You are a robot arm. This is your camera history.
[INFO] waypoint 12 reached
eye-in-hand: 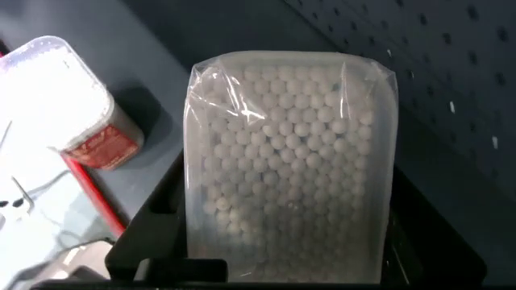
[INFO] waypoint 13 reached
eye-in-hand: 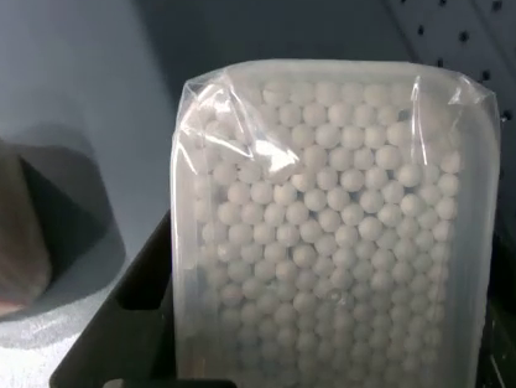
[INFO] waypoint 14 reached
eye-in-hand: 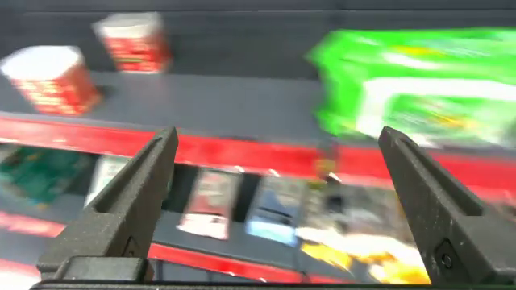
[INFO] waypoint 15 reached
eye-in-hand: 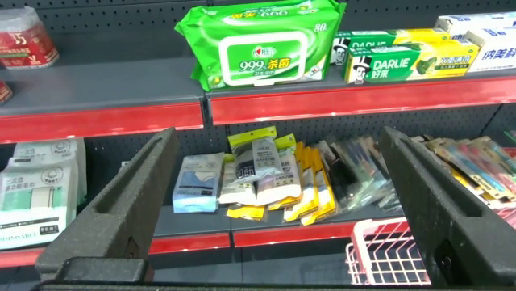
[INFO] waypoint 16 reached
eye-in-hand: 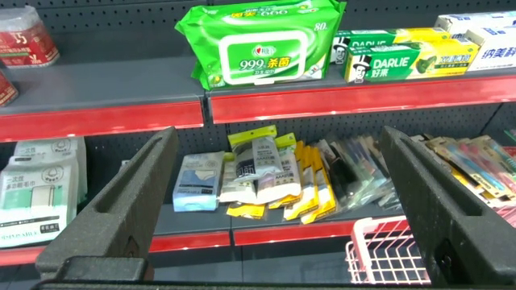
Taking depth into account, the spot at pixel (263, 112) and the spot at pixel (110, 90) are 23.8 cm apart.
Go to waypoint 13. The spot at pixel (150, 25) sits 24.5 cm from the camera.
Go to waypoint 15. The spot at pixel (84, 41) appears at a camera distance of 54.0 cm.
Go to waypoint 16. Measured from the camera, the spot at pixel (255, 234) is 66.5 cm away.
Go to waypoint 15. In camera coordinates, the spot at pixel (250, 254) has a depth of 96.3 cm.
